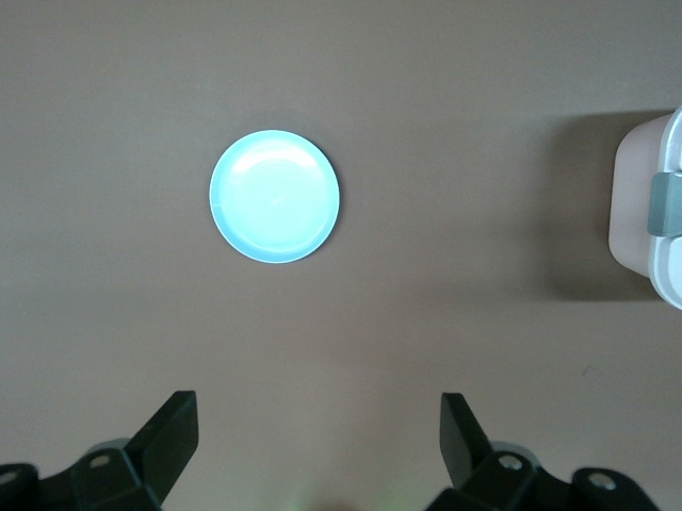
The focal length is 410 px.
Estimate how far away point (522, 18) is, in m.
0.530
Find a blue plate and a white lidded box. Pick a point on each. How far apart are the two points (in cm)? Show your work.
Blue plate: pixel (274, 195), depth ≈ 59.3 cm
White lidded box: pixel (652, 208), depth ≈ 42.1 cm
Difference across the image ≈ 42.0 cm
Depth difference = 59.3 − 42.1 = 17.2 cm
Total distance = √(difference across the image² + depth difference²) = √(42.0² + 17.2²) = 45.4 cm
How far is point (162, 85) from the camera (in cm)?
58.0
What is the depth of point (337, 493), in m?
0.682
